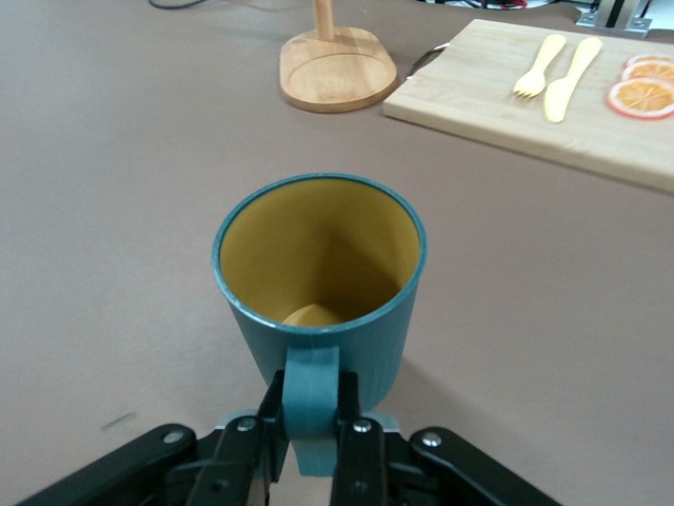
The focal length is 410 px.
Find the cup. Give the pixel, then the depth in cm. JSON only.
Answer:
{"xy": [321, 264], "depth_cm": 21.4}

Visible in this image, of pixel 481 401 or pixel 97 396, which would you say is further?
pixel 97 396

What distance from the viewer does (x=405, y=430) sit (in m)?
0.223

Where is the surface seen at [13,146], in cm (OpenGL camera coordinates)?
(-37.8, 12.9, -46.8)

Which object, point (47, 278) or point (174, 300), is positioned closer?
point (174, 300)

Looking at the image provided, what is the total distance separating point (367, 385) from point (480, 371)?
0.330 ft

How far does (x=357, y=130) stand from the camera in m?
0.421

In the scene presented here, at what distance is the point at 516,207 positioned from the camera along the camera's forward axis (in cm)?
32.6

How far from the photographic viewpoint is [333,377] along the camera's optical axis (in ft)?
0.439

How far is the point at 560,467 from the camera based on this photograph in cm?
20.4

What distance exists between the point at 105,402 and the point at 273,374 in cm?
14.8

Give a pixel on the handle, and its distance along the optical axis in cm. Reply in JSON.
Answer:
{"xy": [313, 385], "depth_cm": 13.2}

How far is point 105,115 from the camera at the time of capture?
49.7cm

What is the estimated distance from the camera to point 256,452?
0.105 metres

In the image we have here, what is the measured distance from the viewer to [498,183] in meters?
0.346

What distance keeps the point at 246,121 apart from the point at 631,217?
0.376 m

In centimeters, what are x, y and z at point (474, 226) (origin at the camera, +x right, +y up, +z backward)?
(10.4, 2.4, -31.7)

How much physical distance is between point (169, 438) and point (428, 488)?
70 mm

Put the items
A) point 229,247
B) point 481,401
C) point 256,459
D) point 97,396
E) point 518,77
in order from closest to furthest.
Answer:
point 256,459 → point 229,247 → point 481,401 → point 97,396 → point 518,77
